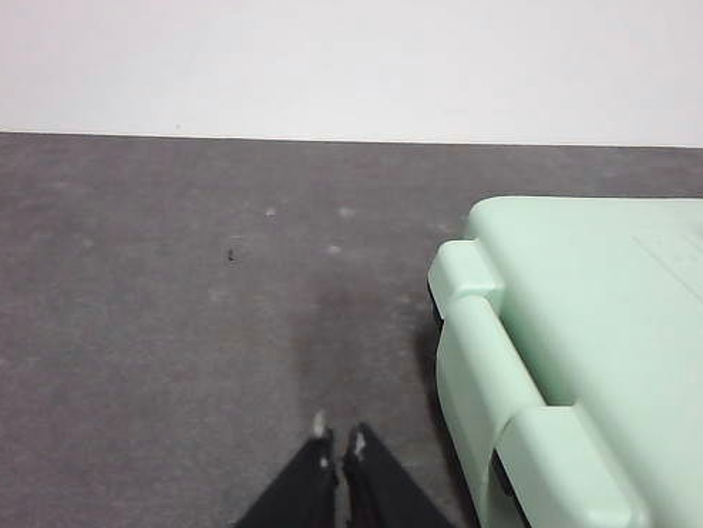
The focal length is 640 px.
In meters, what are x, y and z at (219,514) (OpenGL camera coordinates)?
(-0.054, -0.103, -0.261)

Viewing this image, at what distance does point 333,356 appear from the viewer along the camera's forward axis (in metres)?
0.363

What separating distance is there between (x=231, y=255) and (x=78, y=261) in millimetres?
102

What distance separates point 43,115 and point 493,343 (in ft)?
1.904

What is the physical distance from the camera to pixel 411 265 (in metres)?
0.466

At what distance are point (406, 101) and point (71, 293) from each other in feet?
1.406

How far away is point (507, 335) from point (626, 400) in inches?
2.95

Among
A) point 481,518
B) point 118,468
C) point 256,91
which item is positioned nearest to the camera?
point 481,518

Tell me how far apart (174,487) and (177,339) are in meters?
0.111

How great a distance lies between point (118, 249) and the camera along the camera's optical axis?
1.500 ft

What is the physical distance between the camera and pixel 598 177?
2.146 ft

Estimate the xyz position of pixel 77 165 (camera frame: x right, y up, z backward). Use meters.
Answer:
(-0.253, 0.091, -0.602)

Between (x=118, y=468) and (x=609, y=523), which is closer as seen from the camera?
(x=609, y=523)

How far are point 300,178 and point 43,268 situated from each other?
25.1 centimetres

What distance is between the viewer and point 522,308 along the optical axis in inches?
10.51

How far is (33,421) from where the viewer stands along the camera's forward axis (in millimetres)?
301

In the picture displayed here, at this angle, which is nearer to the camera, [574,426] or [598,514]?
[598,514]

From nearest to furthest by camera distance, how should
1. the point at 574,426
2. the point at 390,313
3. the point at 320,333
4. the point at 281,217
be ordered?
the point at 574,426, the point at 320,333, the point at 390,313, the point at 281,217

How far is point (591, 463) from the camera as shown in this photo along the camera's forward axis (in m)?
0.190

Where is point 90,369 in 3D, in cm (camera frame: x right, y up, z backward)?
(-13.7, -5.5, -33.7)

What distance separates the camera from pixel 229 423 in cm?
30.8

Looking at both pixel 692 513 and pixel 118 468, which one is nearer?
pixel 692 513

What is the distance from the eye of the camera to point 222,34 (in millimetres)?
649
